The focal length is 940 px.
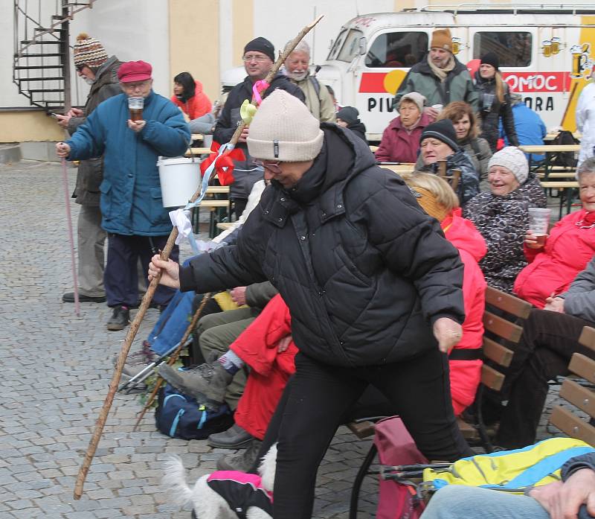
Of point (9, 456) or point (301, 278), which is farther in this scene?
point (9, 456)

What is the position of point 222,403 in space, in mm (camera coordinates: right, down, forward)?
(-401, 774, 5020)

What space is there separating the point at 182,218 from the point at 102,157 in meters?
2.80

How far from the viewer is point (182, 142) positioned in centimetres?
666

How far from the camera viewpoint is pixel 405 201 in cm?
331

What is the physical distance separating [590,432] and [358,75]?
1116 centimetres

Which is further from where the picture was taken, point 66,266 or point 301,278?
point 66,266

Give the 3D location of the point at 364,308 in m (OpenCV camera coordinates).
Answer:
(0.23, 0.17, 3.27)

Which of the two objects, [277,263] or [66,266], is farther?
[66,266]

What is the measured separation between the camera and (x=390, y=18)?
559 inches

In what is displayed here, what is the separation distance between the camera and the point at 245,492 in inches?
151

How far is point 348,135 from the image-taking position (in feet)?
11.2

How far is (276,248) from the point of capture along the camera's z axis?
11.3ft

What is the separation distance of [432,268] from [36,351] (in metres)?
4.10

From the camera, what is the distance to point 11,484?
14.8 ft

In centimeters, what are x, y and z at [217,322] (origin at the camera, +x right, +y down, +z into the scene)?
(-45, 35, 529)

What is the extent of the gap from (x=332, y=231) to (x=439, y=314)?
1.56 feet

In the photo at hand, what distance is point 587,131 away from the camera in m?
9.08

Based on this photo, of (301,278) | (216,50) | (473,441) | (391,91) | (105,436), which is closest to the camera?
(301,278)

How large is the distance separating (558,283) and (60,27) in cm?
1399

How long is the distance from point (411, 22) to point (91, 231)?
7.94 m

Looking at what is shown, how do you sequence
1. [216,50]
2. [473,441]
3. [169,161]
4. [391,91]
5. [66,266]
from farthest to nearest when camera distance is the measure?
[216,50]
[391,91]
[66,266]
[169,161]
[473,441]

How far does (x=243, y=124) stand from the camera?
471cm
